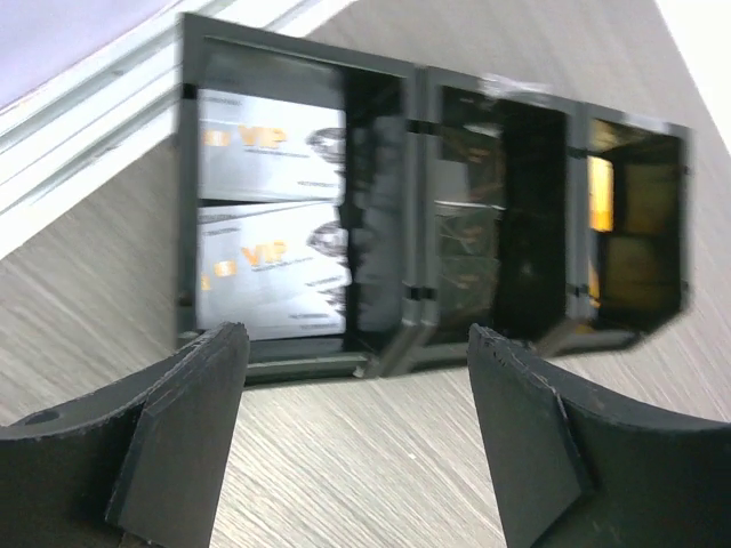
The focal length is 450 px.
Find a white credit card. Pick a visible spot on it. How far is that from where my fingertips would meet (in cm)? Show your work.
Where the fingertips would meet: at (356, 331), depth ~ 14.9 cm
White credit card: at (267, 148), depth ~ 26.2 cm
Forward = object depth - fingertip depth = 26.2 - 14.9 = 11.3 cm
Right of the fingertips ~ -5.4 cm
Down from the fingertips ~ -9.3 cm
Total distance = sqrt(forward**2 + right**2 + down**2) = sqrt(11.3**2 + (-5.4)**2 + (-9.3)**2) = 15.6 cm
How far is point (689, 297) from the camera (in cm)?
34.1
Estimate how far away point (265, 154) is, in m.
0.26
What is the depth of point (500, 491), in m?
0.11
